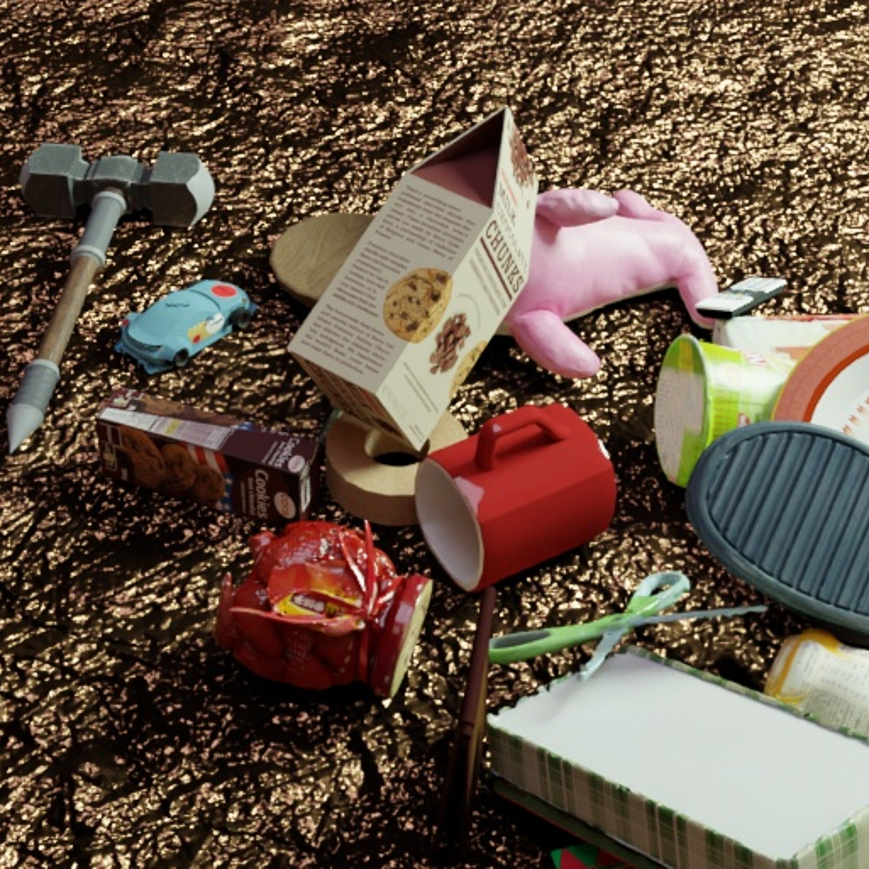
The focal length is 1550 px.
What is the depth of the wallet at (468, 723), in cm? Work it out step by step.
Opposite edges: (487, 585), (451, 860)
Physical size ≈ 14.2 cm
Size in the image = √((487 − 451)² + (860 − 585)²) = 277 px
Depth = focal length × physical size ÷ size in the image = 1550 × 14.2 ÷ 277 = 79.5 cm
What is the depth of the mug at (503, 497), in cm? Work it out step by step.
Opposite edges: (421, 532), (604, 450)
Physical size ≈ 12.2 cm
Size in the image = √((604 − 421)² + (532 − 450)²) = 201 px
Depth = focal length × physical size ÷ size in the image = 1550 × 12.2 ÷ 201 = 94.1 cm
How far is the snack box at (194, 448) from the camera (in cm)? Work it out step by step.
Opposite edges: (97, 431), (313, 485)
Physical size ≈ 14.3 cm
Size in the image = √((313 − 97)² + (485 − 431)²) = 223 px
Depth = focal length × physical size ÷ size in the image = 1550 × 14.3 ÷ 223 = 99.4 cm
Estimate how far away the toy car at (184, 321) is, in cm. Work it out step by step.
Opposite edges: (120, 353), (242, 288)
Physical size ≈ 10.0 cm
Size in the image = √((242 − 120)² + (353 − 288)²) = 138 px
Depth = focal length × physical size ÷ size in the image = 1550 × 10.0 ÷ 138 = 112.3 cm
